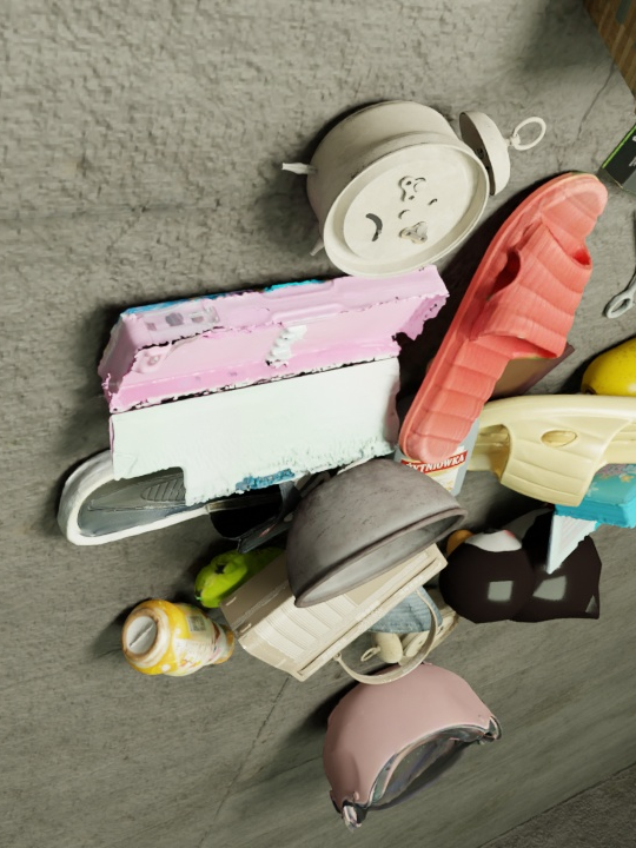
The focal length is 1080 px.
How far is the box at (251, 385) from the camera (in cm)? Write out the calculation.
Endpoints: (98, 365), (437, 314)
Real size ≈ 23.0 cm
Size in the image = sqrt((437 - 98)^2 + (365 - 314)^2) = 343 px
Depth = focal length * real size / size in the image = 1080 * 23.0 / 343 = 72.4 cm
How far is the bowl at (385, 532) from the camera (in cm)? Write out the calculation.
Endpoints: (289, 585), (451, 493)
Real size ≈ 13.9 cm
Size in the image = sqrt((451 - 289)^2 + (585 - 493)^2) = 186 px
Depth = focal length * real size / size in the image = 1080 * 13.9 / 186 = 80.7 cm
